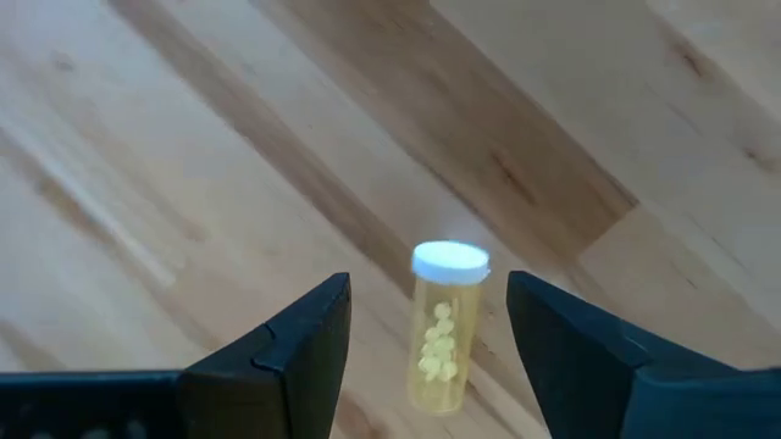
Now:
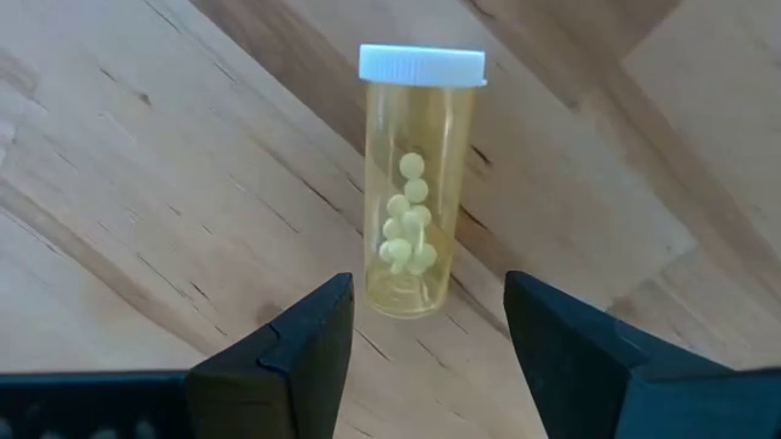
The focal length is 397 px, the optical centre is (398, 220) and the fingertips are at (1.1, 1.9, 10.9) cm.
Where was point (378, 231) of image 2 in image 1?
[422, 354]
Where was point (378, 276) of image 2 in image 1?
[417, 381]
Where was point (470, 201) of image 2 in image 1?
[483, 336]
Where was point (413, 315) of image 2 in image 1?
[444, 414]
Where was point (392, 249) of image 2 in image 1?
[427, 363]
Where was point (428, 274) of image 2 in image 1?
[452, 382]
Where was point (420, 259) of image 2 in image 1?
[446, 371]
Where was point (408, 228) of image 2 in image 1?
[438, 350]
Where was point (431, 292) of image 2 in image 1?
[454, 394]
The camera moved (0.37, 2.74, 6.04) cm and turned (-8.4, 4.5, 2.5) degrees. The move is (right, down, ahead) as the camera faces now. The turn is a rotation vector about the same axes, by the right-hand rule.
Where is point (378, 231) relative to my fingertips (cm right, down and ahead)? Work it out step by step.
In image 1: (422, 354)
Lens distortion: small
Corrected for the turn = (422, 354) rotated by (8.4, -4.5, -2.5) degrees = (395, 291)
Disparity in y = 291 − 231 = 60 px
Pixels from centre = 291 − 220 = 71 px
Depth = (focal length × move down − pixels from centre × move ahead) / disparity = (397 × 2.74 − 71 × 6.04) / 60 = (1087.78 − 428.84) / 60 = 658.94 / 60 = 11.0 cm
Right of the camera = (x − centre x) × depth / focal length = (378 − 398) × 11.0 / 397 = -0.6 cm
Down from the camera = (y − centre y) × depth / focal length = (231 − 220) × 11.0 / 397 = 0.3 cm
From the fingertips = (right, down, depth) − fingertips = (-0.6, 0.3, 11.0) − (1.1, 1.9, 10.9) = (-1.7, -1.6, 0.1) cm
Would closing now pinch that exact spot? maybe
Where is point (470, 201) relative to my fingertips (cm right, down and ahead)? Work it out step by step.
In image 1: (483, 336)
Lens distortion: small
Corrected for the turn = (483, 336) rotated by (8.4, -4.5, -2.5) degrees = (452, 271)
Disparity in y = 271 − 201 = 70 px
Pixels from centre = 271 − 220 = 51 px
Depth = (focal length × move down − pixels from centre × move ahead) / disparity = (397 × 2.74 − 51 × 6.04) / 70 = (1087.78 − 308.04) / 70 = 779.74 / 70 = 11.1 cm
Right of the camera = (x − centre x) × depth / focal length = (470 − 398) × 11.1 / 397 = 2.0 cm
Down from the camera = (y − centre y) × depth / focal length = (201 − 220) × 11.1 / 397 = -0.5 cm
From the fingertips = (right, down, depth) − fingertips = (2.0, -0.5, 11.1) − (1.1, 1.9, 10.9) = (0.9, -2.4, 0.2) cm
Would closing now pinch that exact spot? no
